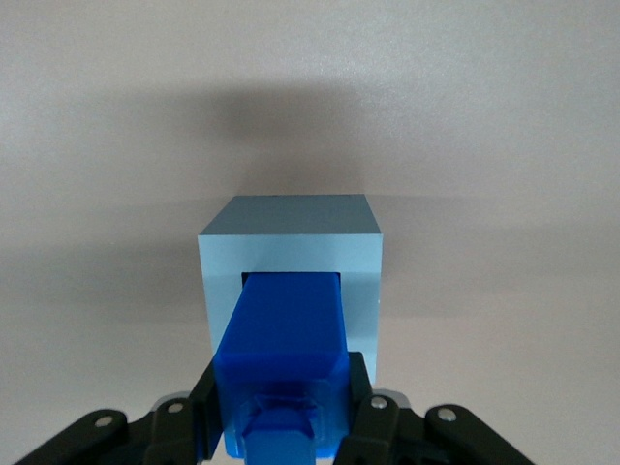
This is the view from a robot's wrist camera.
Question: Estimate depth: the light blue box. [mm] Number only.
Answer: 181

